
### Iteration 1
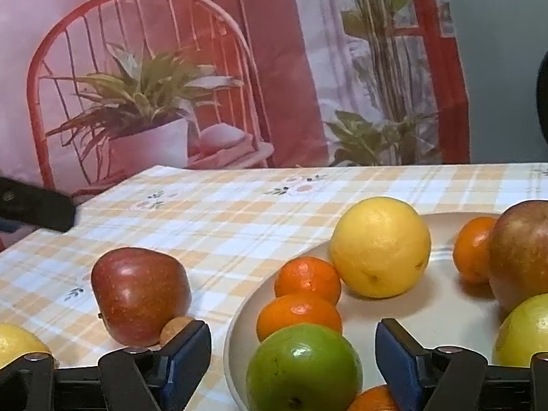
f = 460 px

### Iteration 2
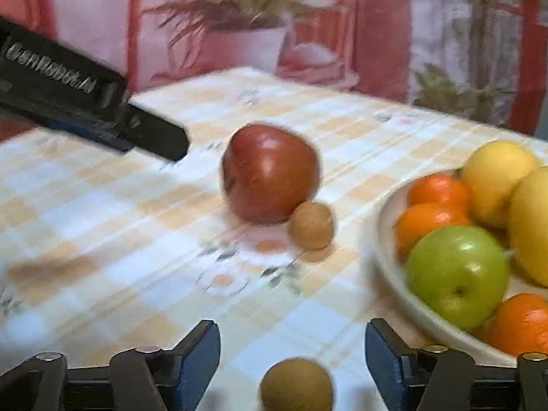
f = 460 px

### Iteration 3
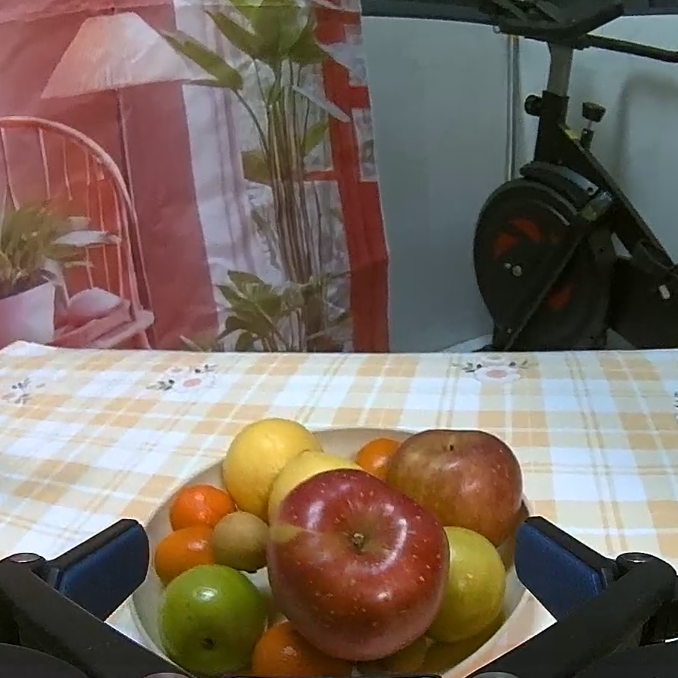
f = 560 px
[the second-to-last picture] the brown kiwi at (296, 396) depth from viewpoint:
14 centimeters
